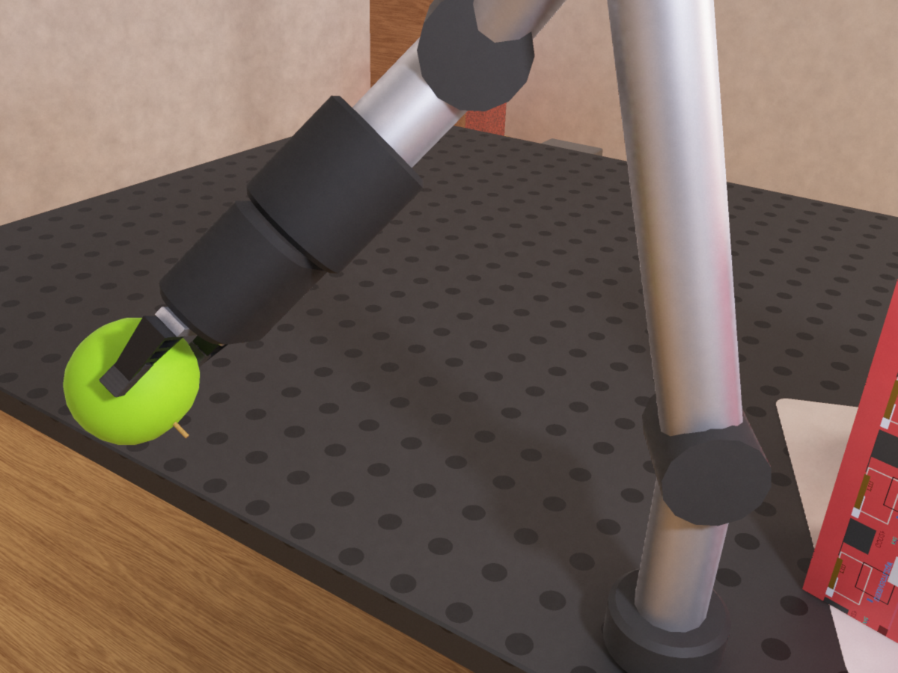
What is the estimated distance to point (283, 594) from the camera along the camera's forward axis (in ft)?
5.149

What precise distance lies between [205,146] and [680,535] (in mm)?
3135

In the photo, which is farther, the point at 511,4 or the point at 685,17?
the point at 511,4

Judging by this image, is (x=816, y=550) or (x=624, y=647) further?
(x=816, y=550)

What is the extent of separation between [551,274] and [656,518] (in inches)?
23.38

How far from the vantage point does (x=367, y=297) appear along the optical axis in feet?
3.247

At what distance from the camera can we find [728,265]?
1.377 feet

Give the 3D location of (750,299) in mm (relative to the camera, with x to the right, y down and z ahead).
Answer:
(354, -44, 1020)

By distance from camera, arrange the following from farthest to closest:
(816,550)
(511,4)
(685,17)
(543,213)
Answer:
(543,213), (816,550), (511,4), (685,17)

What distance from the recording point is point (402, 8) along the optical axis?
2522mm

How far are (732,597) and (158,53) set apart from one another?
117.19 inches

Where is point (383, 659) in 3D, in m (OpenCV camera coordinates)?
(-0.109, 0.539, 1.449)

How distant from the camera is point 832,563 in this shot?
581mm

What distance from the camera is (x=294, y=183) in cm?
43.0

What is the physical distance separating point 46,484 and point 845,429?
5.254 ft

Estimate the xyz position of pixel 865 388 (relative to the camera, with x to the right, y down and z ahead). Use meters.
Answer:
(0.252, 0.032, 0.525)

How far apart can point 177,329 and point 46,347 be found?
0.521 m

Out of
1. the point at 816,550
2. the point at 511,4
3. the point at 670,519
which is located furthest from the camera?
the point at 816,550

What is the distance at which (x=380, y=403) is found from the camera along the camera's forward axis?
79.7 cm

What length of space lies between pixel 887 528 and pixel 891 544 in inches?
0.45

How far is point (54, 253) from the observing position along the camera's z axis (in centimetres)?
107.1

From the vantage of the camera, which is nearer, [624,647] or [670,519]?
[670,519]

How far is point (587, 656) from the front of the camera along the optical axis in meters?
0.548
